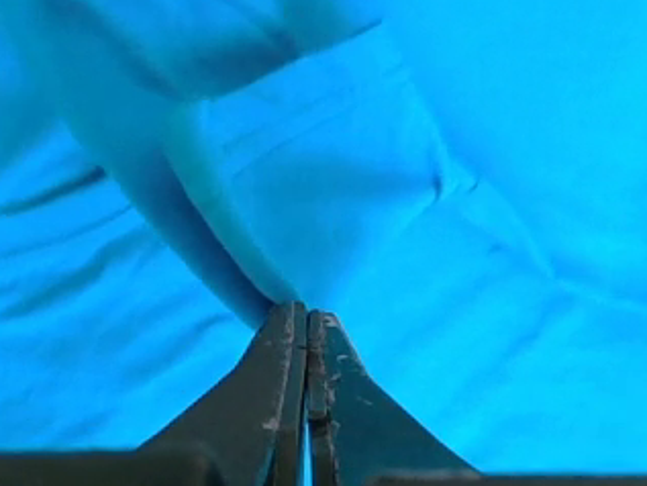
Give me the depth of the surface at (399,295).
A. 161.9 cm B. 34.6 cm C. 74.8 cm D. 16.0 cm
B

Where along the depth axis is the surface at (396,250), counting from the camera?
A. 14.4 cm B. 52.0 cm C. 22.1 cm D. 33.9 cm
D

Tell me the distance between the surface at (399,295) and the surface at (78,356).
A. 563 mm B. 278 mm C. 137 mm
C

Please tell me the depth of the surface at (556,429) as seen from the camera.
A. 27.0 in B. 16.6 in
B

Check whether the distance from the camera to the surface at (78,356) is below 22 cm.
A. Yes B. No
B

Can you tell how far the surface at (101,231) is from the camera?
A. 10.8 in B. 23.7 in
A

